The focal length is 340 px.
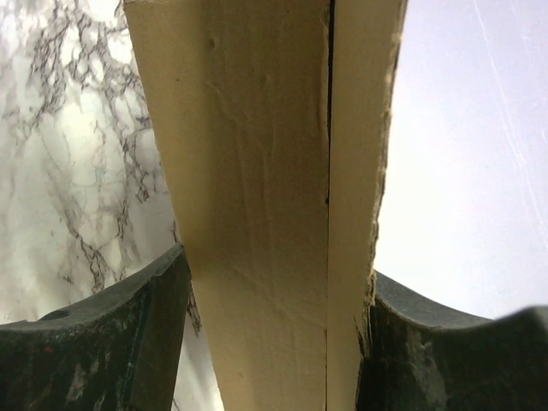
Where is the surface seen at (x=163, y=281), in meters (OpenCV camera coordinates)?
(-0.035, 0.023, 0.104)

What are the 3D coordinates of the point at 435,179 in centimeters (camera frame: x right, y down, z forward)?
(23.8, -4.1, 50.0)

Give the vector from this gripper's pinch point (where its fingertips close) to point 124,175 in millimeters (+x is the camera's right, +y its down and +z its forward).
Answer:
(-115, -44, 121)

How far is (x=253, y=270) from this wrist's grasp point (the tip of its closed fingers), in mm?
28

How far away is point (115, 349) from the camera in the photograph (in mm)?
73

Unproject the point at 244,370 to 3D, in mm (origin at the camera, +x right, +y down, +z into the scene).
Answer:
(-14, 74, 153)

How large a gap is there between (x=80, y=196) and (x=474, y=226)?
0.48 metres

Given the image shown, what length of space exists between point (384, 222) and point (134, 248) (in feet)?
1.34

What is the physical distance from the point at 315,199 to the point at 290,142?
0.062 feet

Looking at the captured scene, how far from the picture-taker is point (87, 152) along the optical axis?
0.25 meters

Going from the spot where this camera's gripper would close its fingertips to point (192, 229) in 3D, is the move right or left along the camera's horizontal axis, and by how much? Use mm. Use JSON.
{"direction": "left", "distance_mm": 23}

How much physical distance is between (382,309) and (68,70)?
0.29m

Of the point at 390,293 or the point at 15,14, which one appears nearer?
the point at 390,293

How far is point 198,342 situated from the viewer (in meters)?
0.28

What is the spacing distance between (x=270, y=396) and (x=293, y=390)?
15 mm

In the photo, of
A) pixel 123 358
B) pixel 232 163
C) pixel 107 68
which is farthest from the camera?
pixel 107 68

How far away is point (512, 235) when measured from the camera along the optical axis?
446 mm

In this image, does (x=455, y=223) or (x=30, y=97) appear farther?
(x=455, y=223)

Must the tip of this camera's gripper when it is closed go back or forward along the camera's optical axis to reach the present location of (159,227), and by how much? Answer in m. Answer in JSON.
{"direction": "forward", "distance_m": 0.134}

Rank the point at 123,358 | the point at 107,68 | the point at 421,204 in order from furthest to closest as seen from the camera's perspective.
the point at 421,204
the point at 107,68
the point at 123,358

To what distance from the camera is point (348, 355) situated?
111 millimetres

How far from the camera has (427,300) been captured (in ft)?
0.27

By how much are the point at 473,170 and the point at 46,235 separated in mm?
500

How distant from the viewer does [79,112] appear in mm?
255

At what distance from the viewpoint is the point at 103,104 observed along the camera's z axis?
27.1 cm

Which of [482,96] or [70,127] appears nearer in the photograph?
[70,127]

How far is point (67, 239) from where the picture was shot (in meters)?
0.23
